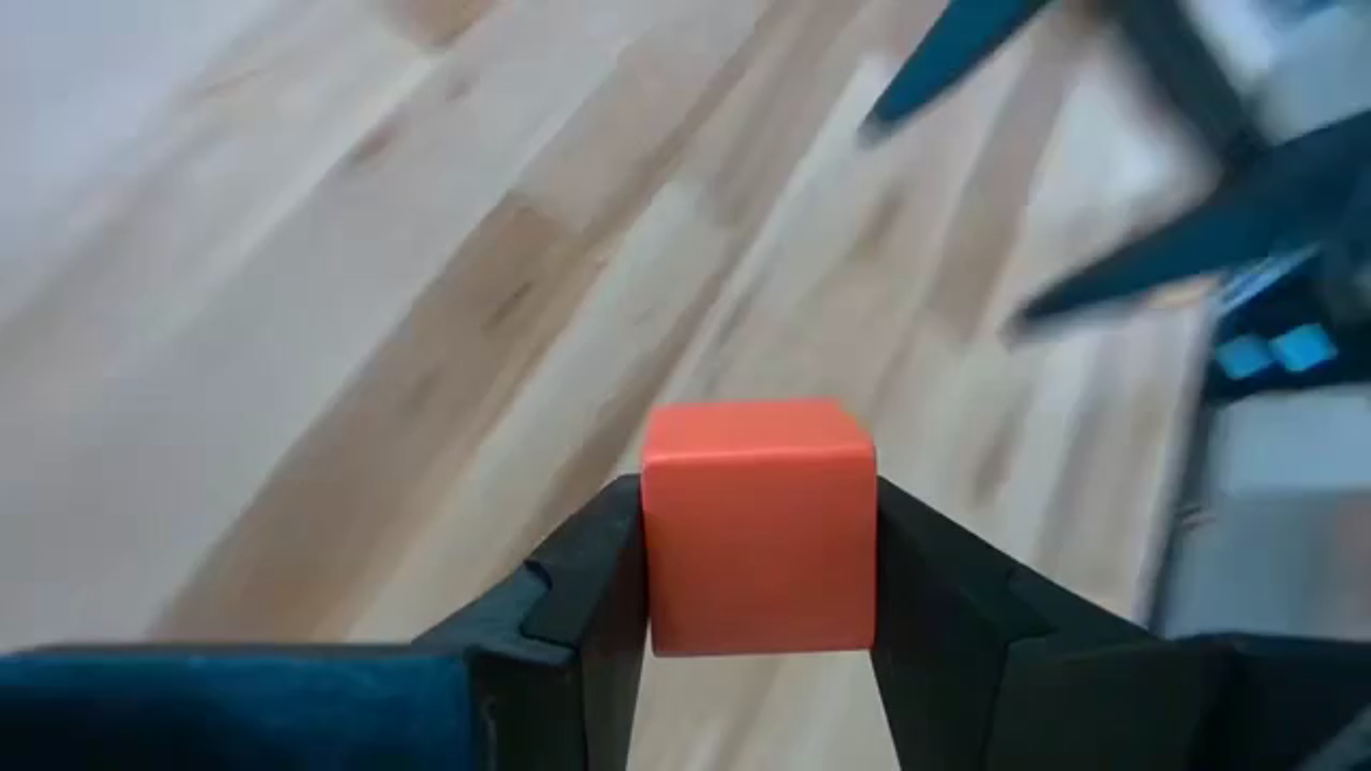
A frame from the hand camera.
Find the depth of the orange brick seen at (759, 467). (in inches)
I'd say 3.5 in.

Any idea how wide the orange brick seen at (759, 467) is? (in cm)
Close to 3.0 cm.

